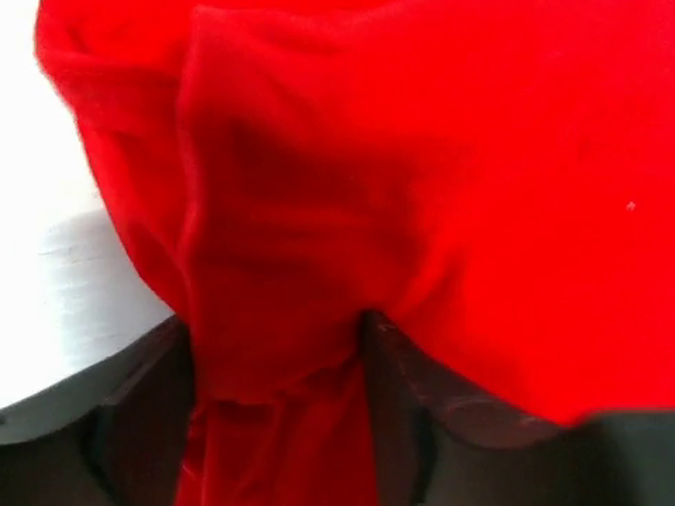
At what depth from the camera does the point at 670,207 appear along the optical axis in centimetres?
14.5

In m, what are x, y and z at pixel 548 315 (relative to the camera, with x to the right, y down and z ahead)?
(0.054, 0.016, 0.146)

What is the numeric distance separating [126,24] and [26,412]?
82 mm

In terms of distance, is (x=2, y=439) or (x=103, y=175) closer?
(x=2, y=439)

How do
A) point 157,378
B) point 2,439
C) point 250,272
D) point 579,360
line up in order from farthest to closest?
point 579,360 → point 250,272 → point 157,378 → point 2,439

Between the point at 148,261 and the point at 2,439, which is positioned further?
the point at 148,261

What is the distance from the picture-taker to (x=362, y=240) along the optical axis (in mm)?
130

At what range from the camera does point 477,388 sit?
0.308 feet

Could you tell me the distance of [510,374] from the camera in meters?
0.15

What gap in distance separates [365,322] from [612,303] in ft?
0.22

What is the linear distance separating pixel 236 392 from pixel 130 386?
42mm

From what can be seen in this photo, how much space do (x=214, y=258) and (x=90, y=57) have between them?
5.0 centimetres

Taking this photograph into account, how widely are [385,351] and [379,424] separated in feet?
0.05

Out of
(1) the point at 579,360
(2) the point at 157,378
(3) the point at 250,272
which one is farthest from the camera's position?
(1) the point at 579,360

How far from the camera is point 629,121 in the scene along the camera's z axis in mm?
138

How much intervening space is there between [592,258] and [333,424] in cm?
7.8

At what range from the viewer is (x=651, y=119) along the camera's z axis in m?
0.14

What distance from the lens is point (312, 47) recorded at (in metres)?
0.12

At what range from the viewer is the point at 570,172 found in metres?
0.14

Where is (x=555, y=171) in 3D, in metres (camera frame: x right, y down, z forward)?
(0.053, -0.020, 0.138)

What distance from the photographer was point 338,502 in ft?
0.46

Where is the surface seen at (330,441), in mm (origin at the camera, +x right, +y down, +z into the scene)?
(-2, 47, 138)

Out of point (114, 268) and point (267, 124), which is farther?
point (114, 268)
